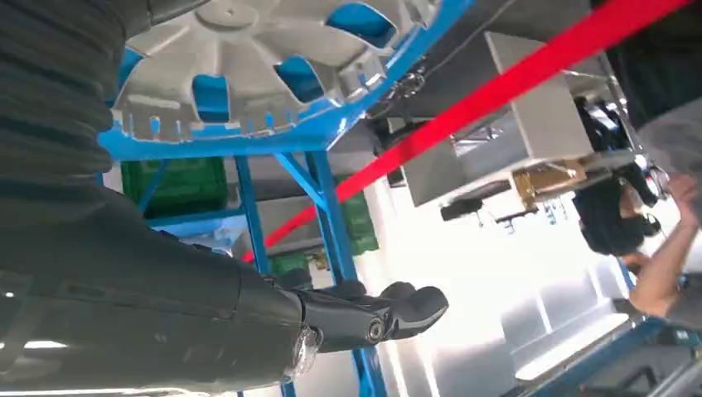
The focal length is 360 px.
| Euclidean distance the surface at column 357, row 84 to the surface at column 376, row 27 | 6.4 centimetres |
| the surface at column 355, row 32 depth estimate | 37.3 centimetres |
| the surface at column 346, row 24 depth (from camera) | 36.1 centimetres |
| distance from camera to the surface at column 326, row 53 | 39.3 centimetres |
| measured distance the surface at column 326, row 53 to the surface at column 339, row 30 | 3.8 centimetres |
